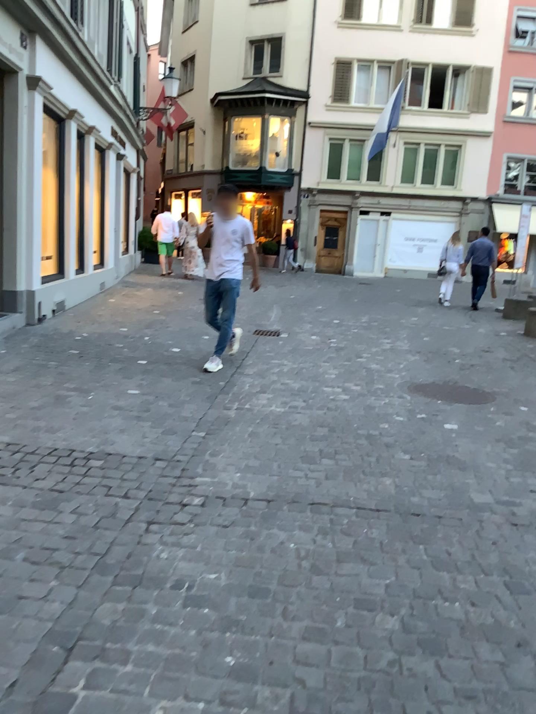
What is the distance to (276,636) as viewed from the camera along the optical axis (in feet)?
6.39

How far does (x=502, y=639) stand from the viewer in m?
2.00

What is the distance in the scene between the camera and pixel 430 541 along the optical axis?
8.57ft

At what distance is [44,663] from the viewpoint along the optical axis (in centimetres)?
178

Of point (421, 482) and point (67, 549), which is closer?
point (67, 549)

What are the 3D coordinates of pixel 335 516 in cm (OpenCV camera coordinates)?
(32, 79, 281)

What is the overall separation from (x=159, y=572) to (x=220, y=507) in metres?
0.61

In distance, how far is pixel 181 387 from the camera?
4895 millimetres

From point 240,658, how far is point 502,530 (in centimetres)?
149

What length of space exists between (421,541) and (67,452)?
200 centimetres

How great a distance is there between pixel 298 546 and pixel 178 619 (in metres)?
0.67

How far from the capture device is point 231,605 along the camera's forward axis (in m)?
2.10

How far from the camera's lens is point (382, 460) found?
3551 mm

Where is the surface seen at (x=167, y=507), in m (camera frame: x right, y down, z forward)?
(-0.47, 0.76, 2.83)

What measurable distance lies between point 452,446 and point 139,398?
7.46 feet

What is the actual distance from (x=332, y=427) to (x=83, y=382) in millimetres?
2044

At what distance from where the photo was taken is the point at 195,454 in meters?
3.52

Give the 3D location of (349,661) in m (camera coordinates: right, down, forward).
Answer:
(0.25, 0.97, 1.85)

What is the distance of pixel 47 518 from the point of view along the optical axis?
263 centimetres
